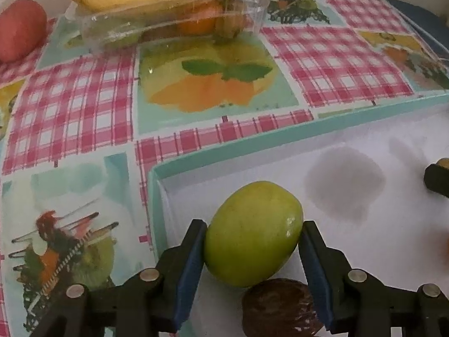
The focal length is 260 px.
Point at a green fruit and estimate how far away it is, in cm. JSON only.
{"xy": [253, 231], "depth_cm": 9.3}
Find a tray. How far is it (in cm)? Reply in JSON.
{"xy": [377, 151], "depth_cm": 16.3}
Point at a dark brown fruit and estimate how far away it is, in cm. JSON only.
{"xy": [279, 314], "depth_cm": 9.0}
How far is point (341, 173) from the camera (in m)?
0.152
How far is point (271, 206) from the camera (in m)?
0.098
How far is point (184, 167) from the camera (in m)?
0.123
